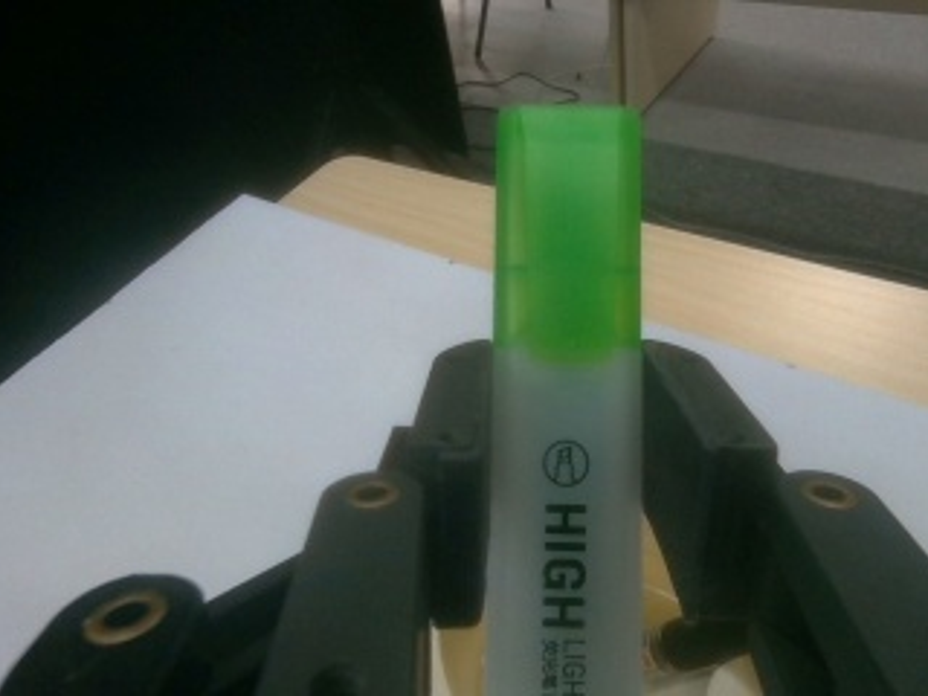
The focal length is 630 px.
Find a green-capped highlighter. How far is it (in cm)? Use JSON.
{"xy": [564, 604], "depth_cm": 8.1}
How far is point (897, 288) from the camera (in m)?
0.347
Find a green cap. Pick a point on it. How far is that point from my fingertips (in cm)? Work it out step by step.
Where the fingertips would meet: at (559, 385), depth ≈ 11.2 cm
Green cap: at (566, 314), depth ≈ 8.4 cm
Forward = object depth − fingertip depth = 8.4 − 11.2 = -2.8 cm
Right of the fingertips ≈ -0.1 cm
Down from the fingertips ≈ -1.1 cm
Total distance = √(forward² + right² + down²) = √((-2.8)² + (-0.1)² + (-1.1)²) = 3.0 cm
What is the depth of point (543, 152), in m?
0.085
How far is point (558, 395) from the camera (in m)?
0.086
